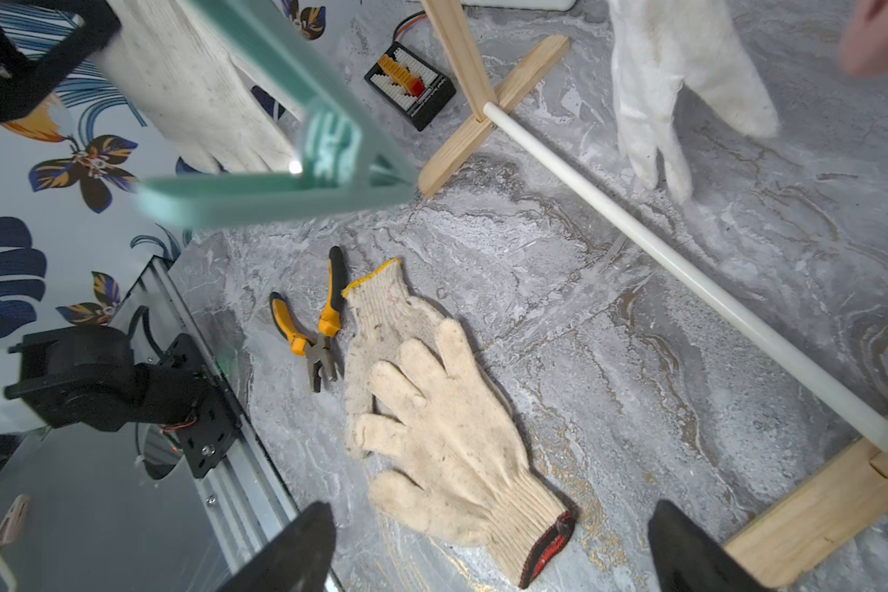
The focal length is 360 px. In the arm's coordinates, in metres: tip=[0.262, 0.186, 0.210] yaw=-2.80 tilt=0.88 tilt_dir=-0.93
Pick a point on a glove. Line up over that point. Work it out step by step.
Glove: pixel (463, 491)
Where the gripper would land: (584, 486)
Gap right in the image: about -0.097 m
Gap up in the image: about -0.006 m
Image right, in the arm's axes = (cos(yaw), sin(yaw)) = (cos(-2.80), sin(-2.80)) = (-0.942, -0.335)
Image up, in the arm's axes = (-sin(yaw), cos(yaw)) = (0.335, -0.942)
Move = gap right * image right + gap up * image up = -0.097 * (-0.942, -0.335) + (-0.006) * (0.335, -0.942) = (0.089, 0.038) m
New position = tip + move = (0.262, 0.186) + (0.089, 0.038) = (0.351, 0.224) m
Distance to move = sqrt(0.089^2 + 0.038^2) = 0.097 m
Lined up before the move (within 0.02 m)? 0.097 >= 0.02, so no
